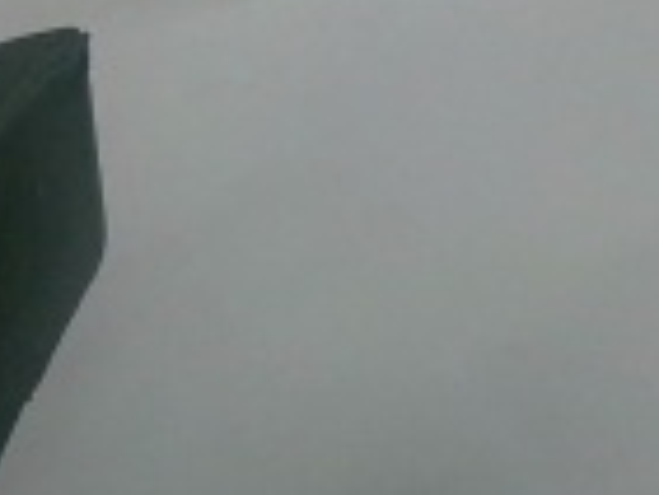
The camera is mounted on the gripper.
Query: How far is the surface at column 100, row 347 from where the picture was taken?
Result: 0.158 metres or so.
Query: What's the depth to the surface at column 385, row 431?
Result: 0.152 metres or so.
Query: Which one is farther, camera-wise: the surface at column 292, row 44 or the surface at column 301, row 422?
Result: The surface at column 292, row 44 is the more distant one.
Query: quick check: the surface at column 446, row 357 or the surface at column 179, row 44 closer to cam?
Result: The surface at column 446, row 357 is the nearer one.
